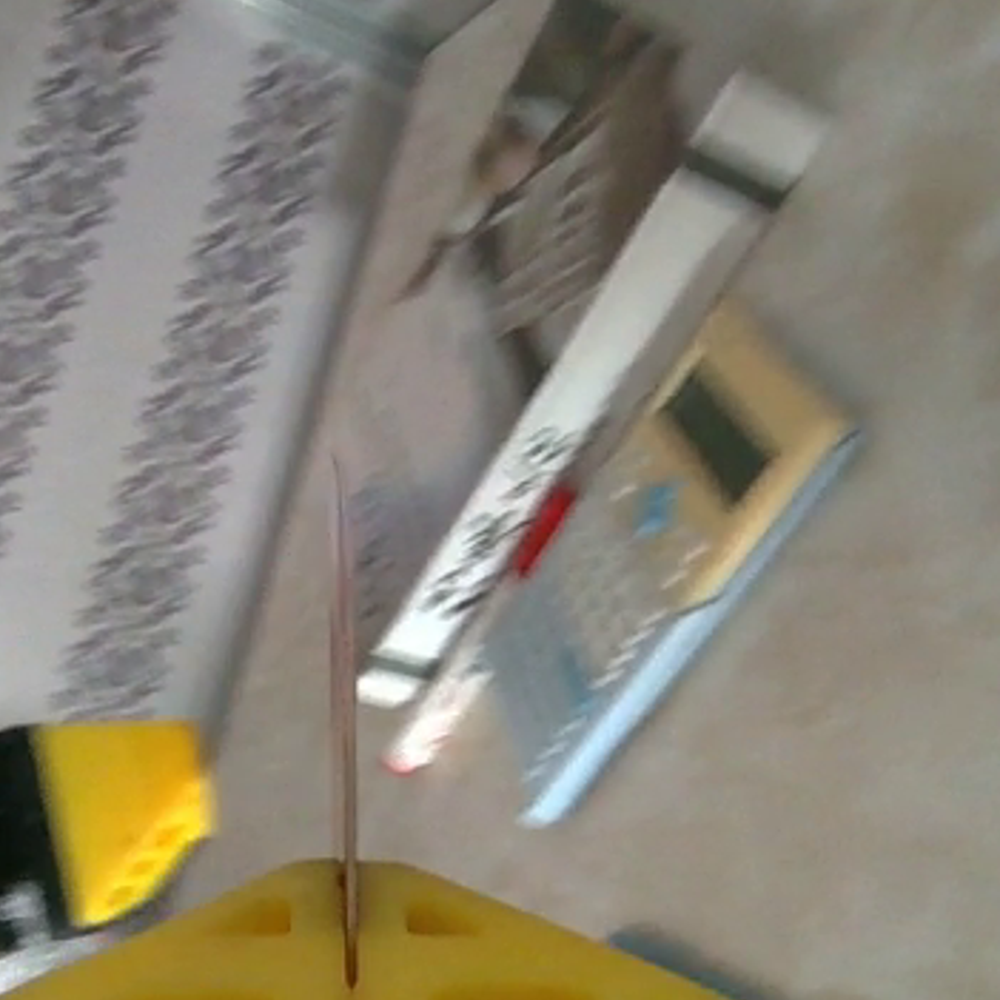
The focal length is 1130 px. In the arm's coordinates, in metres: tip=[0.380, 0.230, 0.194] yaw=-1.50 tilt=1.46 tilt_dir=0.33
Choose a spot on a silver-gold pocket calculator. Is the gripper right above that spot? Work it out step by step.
Silver-gold pocket calculator: at (679, 517)
Where the gripper would land: right of the image
Error right in the image: about -0.086 m
Error up in the image: about 0.203 m
Image right, in the arm's axes = (cos(yaw), sin(yaw)) = (cos(-1.50), sin(-1.50)) = (0.071, -0.997)
Image up, in the arm's axes = (-sin(yaw), cos(yaw)) = (0.997, 0.071)
Move = error right * image right + error up * image up = -0.086 * (0.071, -0.997) + 0.203 * (0.997, 0.071) = (0.196, 0.100) m
Goal = tip + move = (0.380, 0.230) + (0.196, 0.100) = (0.576, 0.330) m
Distance to move = sqrt(0.196^2 + 0.100^2) = 0.220 m
Lined up (within 0.02 m)? 0.220 >= 0.02, so no
